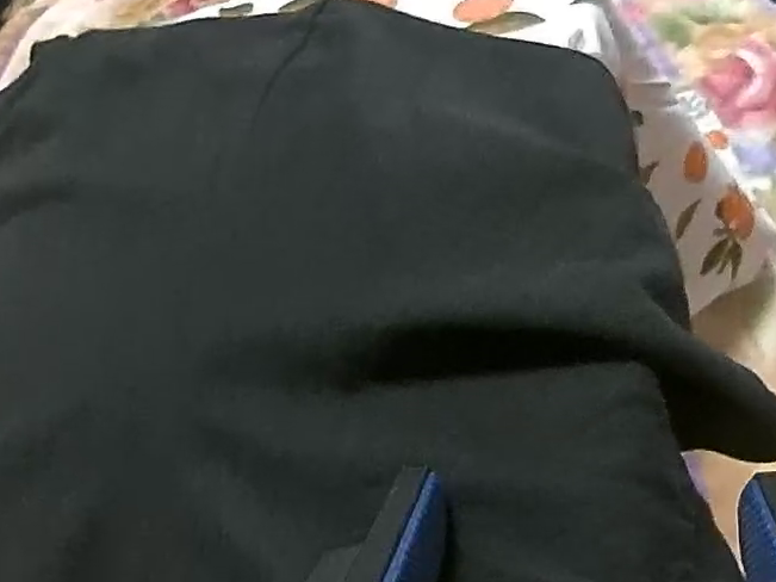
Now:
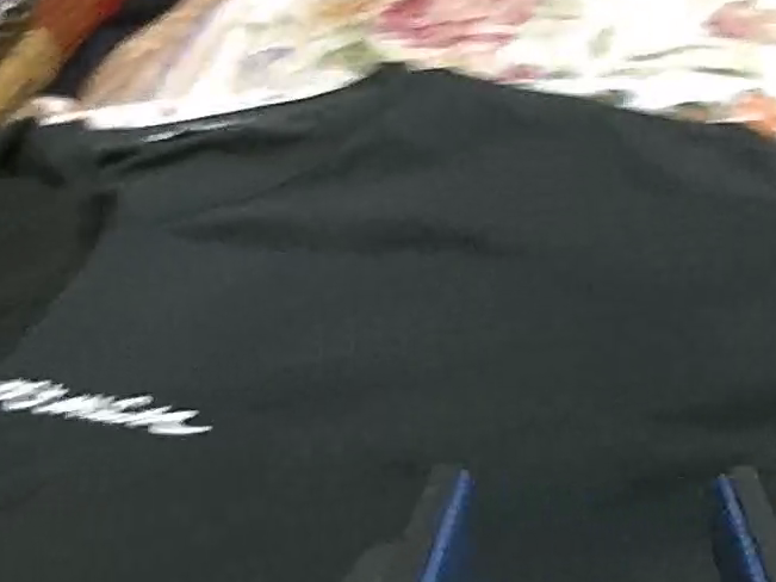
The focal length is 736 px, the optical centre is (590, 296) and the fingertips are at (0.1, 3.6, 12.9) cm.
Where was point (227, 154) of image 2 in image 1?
out of view
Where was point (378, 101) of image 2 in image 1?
[27, 84]
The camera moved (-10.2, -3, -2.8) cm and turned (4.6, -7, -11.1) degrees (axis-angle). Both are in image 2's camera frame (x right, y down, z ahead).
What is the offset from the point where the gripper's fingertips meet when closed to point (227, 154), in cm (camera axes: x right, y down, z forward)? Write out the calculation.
Match in image 1: out of view, so can't triangulate
Depth: about 30.6 cm
Right of the camera: about -16.8 cm
Down from the camera: about -6.6 cm
From the fingertips = (right, down, depth) - fingertips = (-16.8, -6.6, 30.6) - (0.1, 3.6, 12.9) = (-16.9, -10.2, 17.7) cm
If I closed now, would that point be between the fingertips? no
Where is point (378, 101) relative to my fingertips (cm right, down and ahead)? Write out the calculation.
Match in image 1: (27, 84)
Lens distortion: too large to triangulate
Depth: about 30.6 cm
Right of the camera: about -9.3 cm
Down from the camera: about -8.6 cm
From the fingertips = (right, down, depth) - fingertips = (-9.3, -8.6, 30.6) - (0.1, 3.6, 12.9) = (-9.4, -12.2, 17.7) cm
If I closed now, would that point be between the fingertips? no
